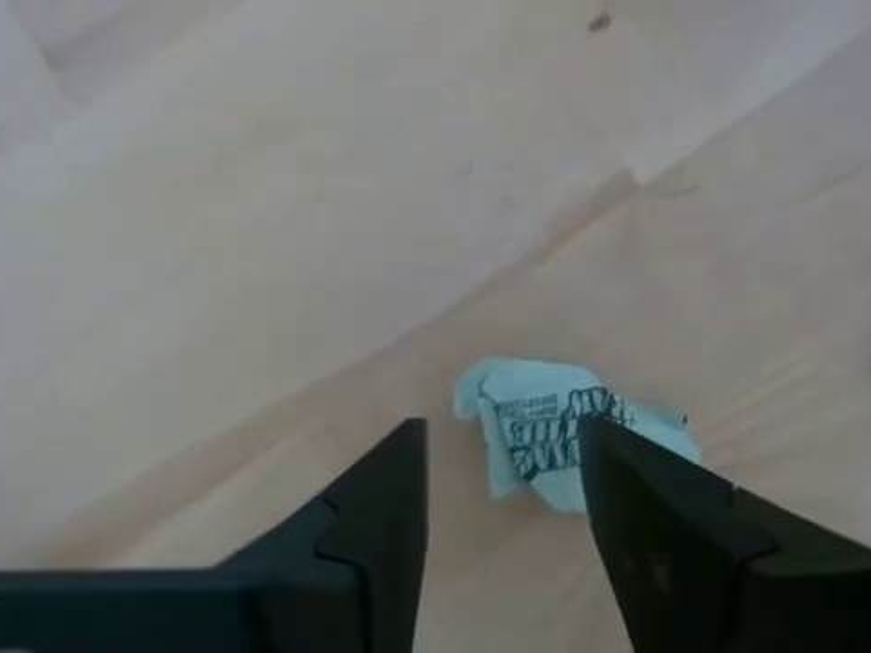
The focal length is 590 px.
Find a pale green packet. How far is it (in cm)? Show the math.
Location: (532, 398)
Edge pixels: (569, 509), (583, 368)
Span in pixels = √((583 - 569)² + (509 - 368)²) = 142 px
True span ≈ 3.0 cm
Distance from the camera = focal length · true span / span in pixels = 590 · 3.0 / 142 = 12.5 cm
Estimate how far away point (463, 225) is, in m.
0.134
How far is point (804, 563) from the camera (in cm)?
5.6
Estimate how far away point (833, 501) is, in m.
0.131
